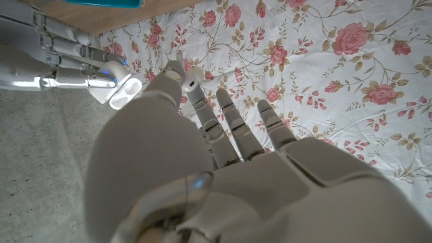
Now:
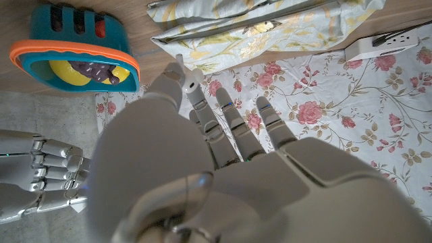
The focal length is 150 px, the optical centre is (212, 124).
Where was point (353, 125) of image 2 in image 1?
[408, 51]
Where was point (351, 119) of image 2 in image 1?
[406, 44]
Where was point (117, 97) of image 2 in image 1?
[122, 37]
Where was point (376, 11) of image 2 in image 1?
out of view
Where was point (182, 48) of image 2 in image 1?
out of view
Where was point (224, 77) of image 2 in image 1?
[244, 0]
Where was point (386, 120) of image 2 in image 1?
out of view
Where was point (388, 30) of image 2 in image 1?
out of view
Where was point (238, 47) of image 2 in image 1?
out of view
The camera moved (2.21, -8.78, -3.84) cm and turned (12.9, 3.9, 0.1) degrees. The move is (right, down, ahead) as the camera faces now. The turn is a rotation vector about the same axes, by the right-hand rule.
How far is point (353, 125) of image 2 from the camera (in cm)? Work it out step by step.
Same point in image 1: (408, 51)
Lens distortion: small, but non-square pixels can throw off triangulation
Estimated depth: about 52.5 cm
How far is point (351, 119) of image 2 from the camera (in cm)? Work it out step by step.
Same point in image 1: (406, 44)
Lens distortion: small, but non-square pixels can throw off triangulation
Estimated depth: about 52.6 cm
